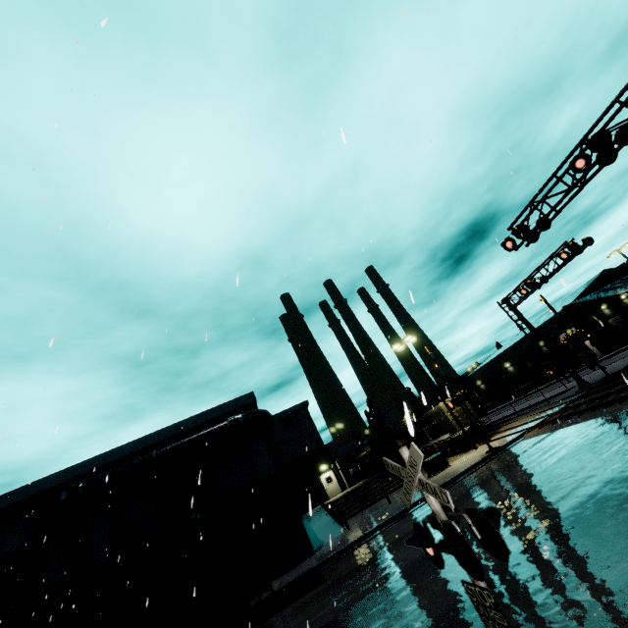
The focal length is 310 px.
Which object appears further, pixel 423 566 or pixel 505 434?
pixel 505 434

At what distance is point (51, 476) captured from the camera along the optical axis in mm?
19031

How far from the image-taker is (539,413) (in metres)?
23.9

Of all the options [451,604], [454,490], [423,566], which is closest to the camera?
[451,604]

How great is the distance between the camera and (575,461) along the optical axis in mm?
10891

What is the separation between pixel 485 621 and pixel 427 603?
5.99 meters

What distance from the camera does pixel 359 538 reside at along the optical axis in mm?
16031

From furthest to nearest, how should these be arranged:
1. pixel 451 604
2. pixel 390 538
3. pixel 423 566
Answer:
1. pixel 390 538
2. pixel 423 566
3. pixel 451 604

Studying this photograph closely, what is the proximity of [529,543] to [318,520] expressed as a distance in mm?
20710

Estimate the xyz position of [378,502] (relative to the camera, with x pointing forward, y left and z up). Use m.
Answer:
(24.69, -5.05, -14.85)

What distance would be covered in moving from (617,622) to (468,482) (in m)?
13.6

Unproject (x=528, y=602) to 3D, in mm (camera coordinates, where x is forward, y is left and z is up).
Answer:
(5461, -3729, -5026)

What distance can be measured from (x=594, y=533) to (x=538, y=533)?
148 centimetres

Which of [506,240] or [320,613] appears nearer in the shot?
[320,613]

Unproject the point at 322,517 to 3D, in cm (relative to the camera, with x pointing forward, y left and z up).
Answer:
(2467, -66, -1600)

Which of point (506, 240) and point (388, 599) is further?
point (506, 240)

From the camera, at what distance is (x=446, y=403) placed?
21.8m

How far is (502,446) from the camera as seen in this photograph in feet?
63.4

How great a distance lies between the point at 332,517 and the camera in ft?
75.8

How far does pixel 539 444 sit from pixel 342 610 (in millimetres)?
12700

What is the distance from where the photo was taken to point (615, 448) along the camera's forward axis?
33.0ft

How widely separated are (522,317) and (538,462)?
16.9m

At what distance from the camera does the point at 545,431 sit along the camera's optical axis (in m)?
18.0
